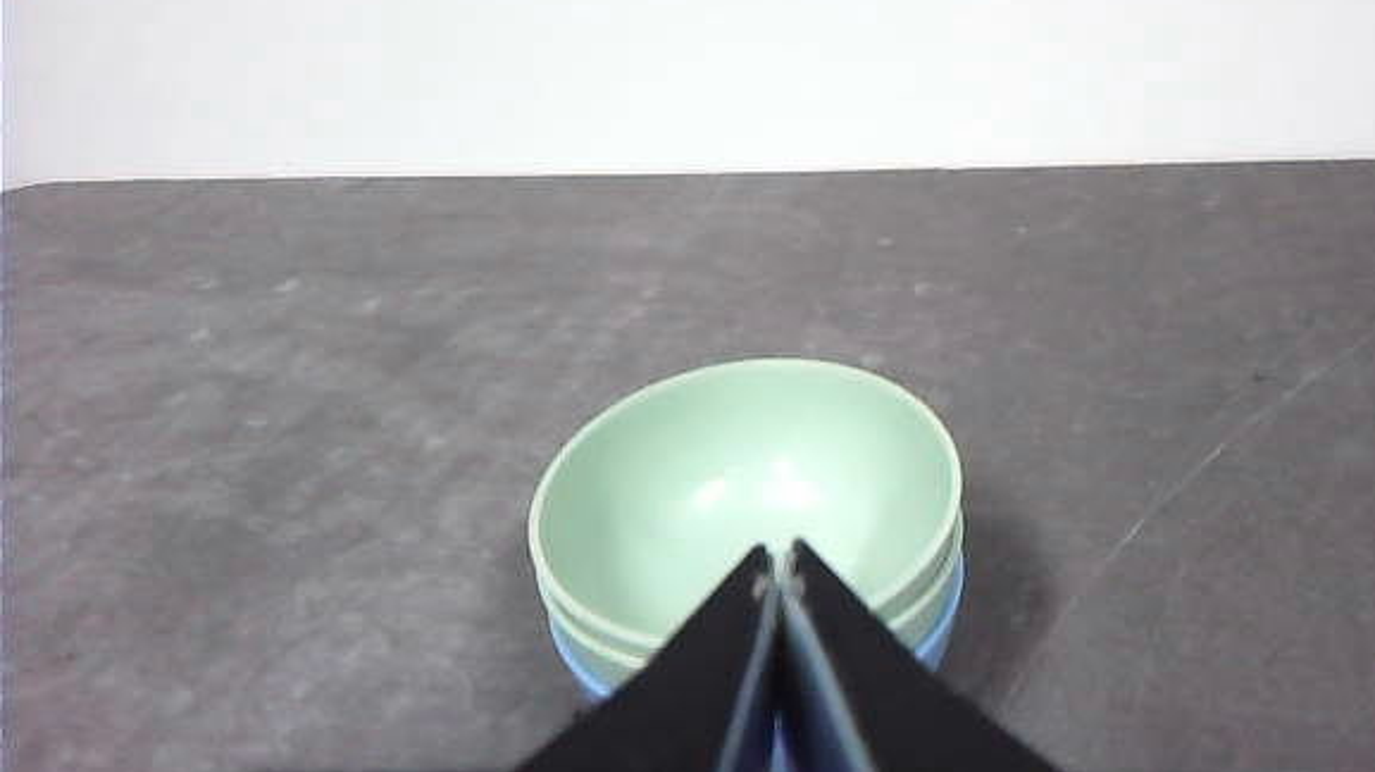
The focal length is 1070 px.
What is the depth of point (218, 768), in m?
0.370
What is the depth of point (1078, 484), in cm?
45.5
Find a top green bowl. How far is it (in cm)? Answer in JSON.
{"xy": [742, 487], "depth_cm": 40.3}
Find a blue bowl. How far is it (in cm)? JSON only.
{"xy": [942, 625], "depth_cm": 32.0}
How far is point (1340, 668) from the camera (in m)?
0.359
